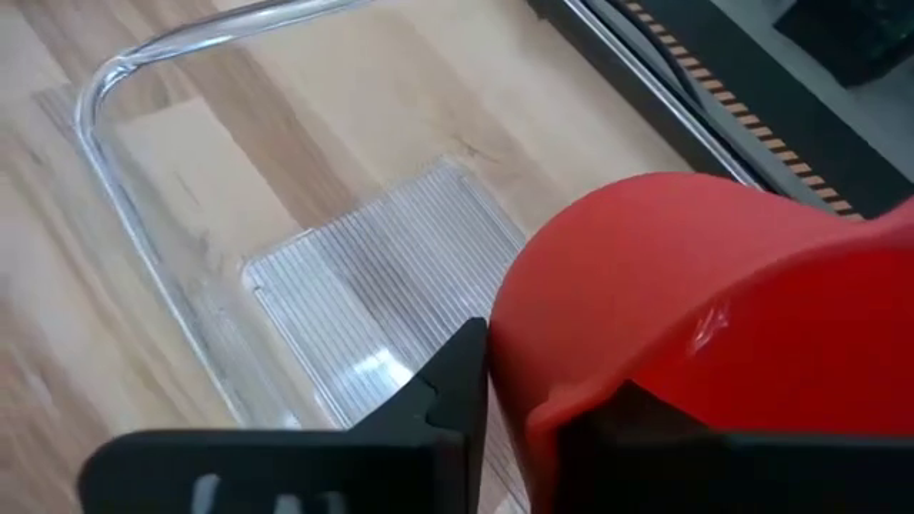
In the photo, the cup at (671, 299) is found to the right of the gripper.
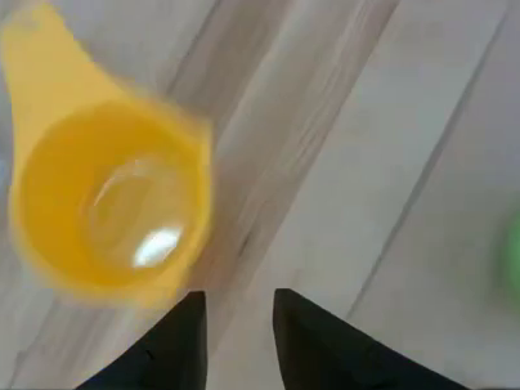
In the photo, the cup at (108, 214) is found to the left of the gripper.
